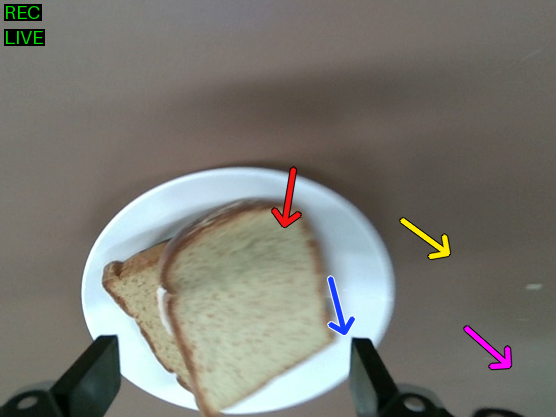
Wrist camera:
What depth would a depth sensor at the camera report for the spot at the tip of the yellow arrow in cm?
approximately 32.7 cm
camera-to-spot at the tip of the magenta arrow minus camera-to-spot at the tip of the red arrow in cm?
approximately 13.4 cm
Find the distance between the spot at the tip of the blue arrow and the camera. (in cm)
approximately 31.7 cm
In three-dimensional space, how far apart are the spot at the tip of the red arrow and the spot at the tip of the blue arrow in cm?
approximately 11.8 cm
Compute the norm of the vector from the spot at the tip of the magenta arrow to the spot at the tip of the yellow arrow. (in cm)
approximately 15.6 cm
